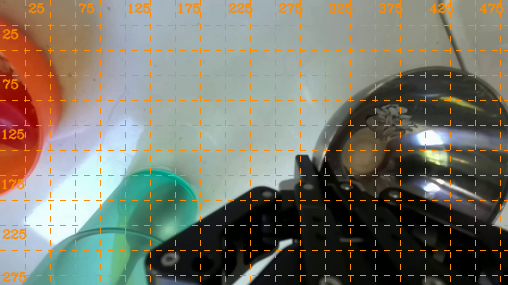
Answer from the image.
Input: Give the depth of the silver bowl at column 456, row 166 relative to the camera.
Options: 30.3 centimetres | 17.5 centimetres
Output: 17.5 centimetres
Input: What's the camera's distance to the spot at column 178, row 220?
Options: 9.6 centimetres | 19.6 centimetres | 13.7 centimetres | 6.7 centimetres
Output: 19.6 centimetres
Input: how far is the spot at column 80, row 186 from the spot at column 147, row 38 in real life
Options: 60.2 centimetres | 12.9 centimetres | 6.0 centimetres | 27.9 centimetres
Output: 12.9 centimetres
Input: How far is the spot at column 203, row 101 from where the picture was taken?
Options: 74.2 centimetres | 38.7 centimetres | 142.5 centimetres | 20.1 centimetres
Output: 20.1 centimetres
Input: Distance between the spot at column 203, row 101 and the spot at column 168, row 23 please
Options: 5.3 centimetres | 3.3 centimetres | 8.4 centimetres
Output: 5.3 centimetres
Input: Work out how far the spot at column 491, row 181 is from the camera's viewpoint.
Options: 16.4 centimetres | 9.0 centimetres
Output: 16.4 centimetres
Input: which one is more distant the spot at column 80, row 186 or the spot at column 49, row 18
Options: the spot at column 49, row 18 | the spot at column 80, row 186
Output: the spot at column 80, row 186
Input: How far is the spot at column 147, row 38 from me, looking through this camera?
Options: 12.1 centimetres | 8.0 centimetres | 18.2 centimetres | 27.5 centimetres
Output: 18.2 centimetres
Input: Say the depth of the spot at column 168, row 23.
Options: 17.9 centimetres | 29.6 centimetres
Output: 17.9 centimetres
